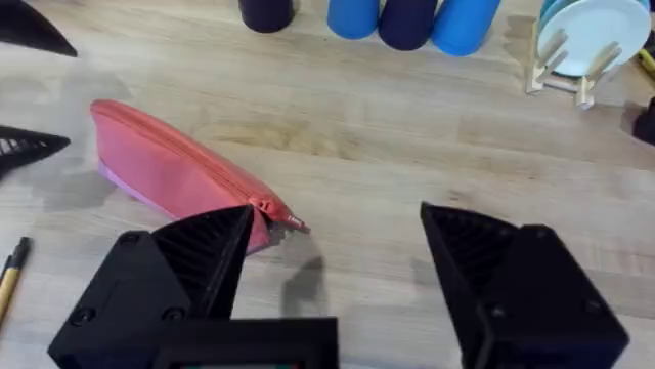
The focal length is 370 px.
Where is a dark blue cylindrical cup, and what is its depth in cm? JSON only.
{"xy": [407, 14], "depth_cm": 47.5}
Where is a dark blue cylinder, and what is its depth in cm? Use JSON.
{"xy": [267, 14], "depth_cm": 49.9}
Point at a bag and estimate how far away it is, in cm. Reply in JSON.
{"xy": [158, 164], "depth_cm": 37.4}
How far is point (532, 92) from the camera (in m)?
0.507
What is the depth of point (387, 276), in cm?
41.7
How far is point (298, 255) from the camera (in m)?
0.420
